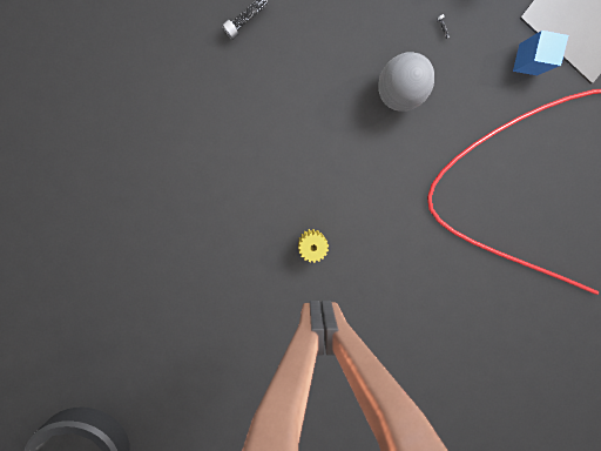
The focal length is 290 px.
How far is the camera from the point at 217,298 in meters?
0.279

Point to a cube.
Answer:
[540, 53]

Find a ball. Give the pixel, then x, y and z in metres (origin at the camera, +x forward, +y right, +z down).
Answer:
(406, 81), at (0.218, 0.079, -0.107)

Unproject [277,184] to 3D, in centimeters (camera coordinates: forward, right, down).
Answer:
(26.6, -2.1, -3.7)

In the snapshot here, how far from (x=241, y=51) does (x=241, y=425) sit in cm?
35.8

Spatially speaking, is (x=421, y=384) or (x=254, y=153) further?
(x=421, y=384)

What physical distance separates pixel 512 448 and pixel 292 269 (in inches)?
12.35

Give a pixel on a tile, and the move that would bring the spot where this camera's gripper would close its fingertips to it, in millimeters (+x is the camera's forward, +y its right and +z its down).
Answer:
(572, 24), offset (93, 225, -222)

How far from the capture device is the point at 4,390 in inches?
11.18

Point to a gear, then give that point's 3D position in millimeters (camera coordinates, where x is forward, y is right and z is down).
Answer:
[312,251], at (252, 11, 23)

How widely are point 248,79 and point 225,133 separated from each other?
1.95 inches

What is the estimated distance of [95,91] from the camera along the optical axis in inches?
9.75

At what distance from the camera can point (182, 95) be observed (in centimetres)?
25.1

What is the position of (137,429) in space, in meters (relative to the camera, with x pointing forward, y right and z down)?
(0.296, -0.165, 0.207)

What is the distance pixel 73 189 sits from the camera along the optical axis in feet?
0.849

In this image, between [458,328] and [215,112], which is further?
[458,328]

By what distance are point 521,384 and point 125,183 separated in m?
0.442

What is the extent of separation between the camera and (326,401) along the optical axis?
300 millimetres

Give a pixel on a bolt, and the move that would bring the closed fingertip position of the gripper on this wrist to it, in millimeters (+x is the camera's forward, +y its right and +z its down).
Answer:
[243,18], offset (75, -57, -215)

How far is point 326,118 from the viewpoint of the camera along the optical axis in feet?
0.849

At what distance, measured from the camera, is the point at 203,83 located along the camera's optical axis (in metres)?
0.250

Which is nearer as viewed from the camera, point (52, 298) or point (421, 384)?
point (52, 298)
